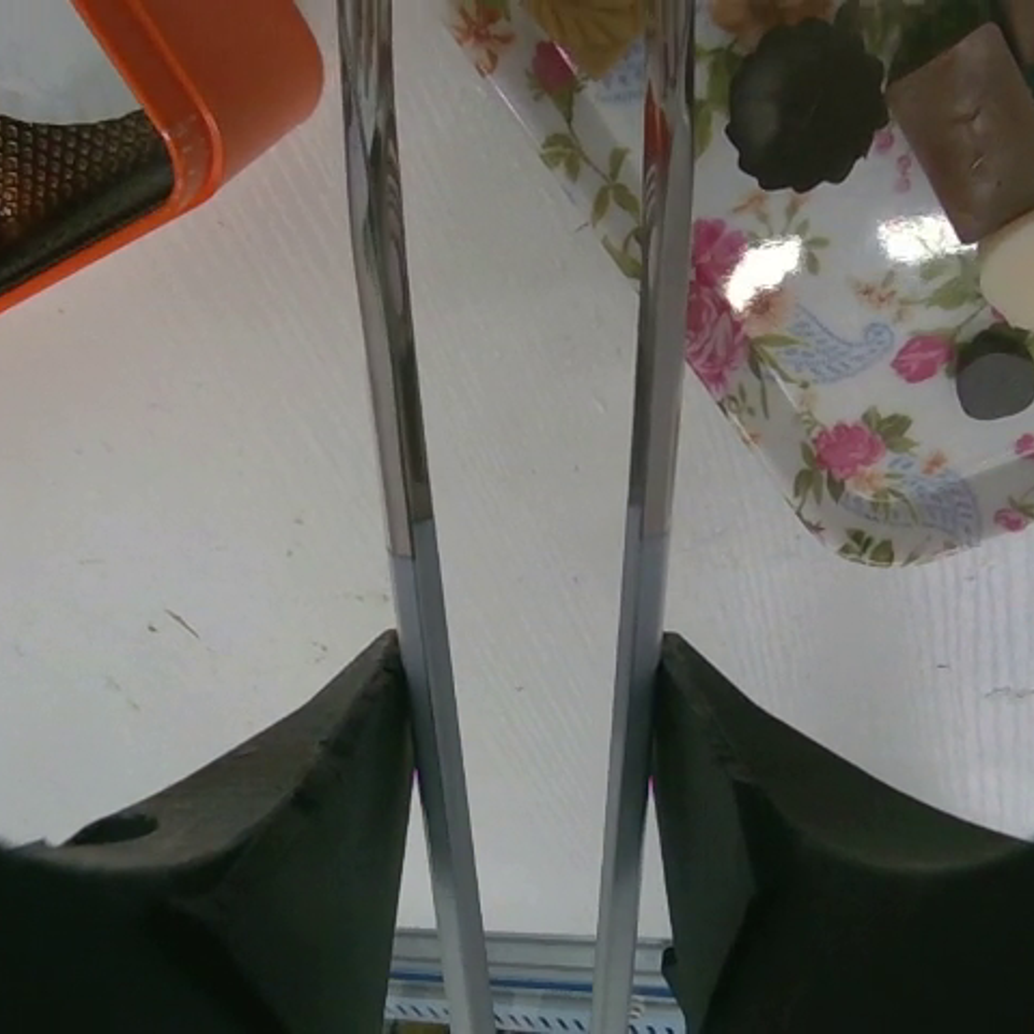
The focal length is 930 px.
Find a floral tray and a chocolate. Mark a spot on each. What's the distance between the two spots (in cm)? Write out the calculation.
Floral tray: at (841, 268), depth ≈ 20.9 cm
Chocolate: at (961, 106), depth ≈ 16.8 cm
Gap in the image plane ≈ 2.0 cm
Depth gap = 20.9 - 16.8 = 4.1 cm
Straight-line distance = √(gap in the image plane² + depth gap²) = √(2.0² + 4.1²) = 4.6 cm
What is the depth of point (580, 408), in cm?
25.3
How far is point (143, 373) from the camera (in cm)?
27.6
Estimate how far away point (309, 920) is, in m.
0.07
